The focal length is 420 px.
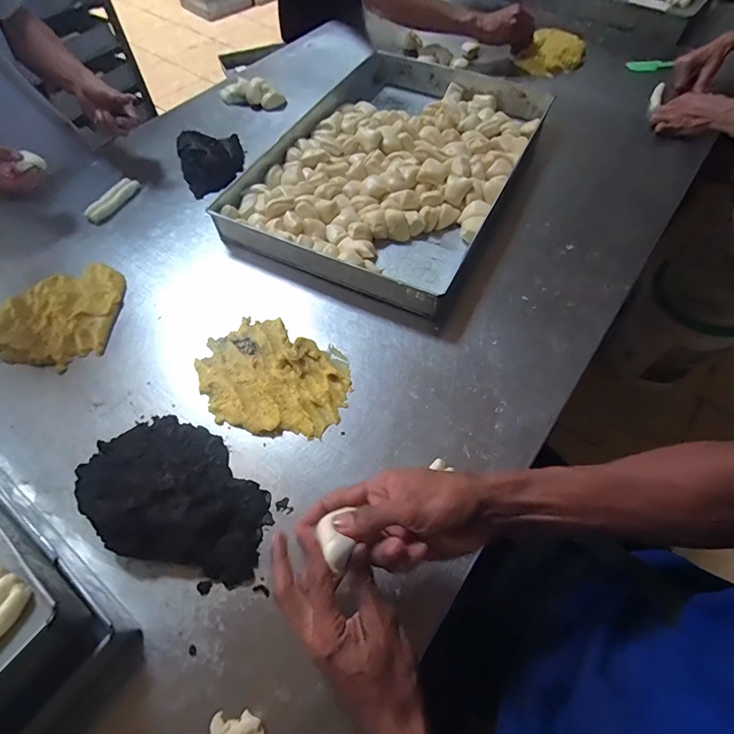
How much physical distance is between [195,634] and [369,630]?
0.207 m

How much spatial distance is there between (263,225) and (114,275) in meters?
0.250

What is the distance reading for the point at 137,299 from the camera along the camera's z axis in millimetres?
651

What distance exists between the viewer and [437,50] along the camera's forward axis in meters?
1.029

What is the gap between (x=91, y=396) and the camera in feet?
1.847

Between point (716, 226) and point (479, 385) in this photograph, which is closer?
point (479, 385)

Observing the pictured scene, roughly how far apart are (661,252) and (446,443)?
101.2cm

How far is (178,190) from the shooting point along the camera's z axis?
795mm

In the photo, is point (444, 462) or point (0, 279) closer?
point (444, 462)

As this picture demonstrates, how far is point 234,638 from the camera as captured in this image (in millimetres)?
414

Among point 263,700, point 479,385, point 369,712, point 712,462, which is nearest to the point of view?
point 369,712

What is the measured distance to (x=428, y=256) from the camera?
0.687 metres

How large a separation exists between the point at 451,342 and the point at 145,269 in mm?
508

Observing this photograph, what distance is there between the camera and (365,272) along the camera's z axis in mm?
601

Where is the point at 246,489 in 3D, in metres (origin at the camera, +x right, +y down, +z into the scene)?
(-0.138, 0.140, 0.480)

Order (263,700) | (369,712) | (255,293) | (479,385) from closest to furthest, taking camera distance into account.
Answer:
(369,712) → (263,700) → (479,385) → (255,293)

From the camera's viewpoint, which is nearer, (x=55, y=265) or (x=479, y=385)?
(x=479, y=385)

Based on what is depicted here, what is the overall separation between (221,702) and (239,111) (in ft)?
3.508

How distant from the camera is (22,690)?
34.8 centimetres

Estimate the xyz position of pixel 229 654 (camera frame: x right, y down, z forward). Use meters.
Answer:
(-0.134, 0.281, 0.408)

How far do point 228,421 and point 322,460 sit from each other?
13.1cm

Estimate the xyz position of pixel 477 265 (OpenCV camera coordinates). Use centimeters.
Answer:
(17.3, -15.8, 65.3)

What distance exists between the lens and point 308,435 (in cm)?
52.1
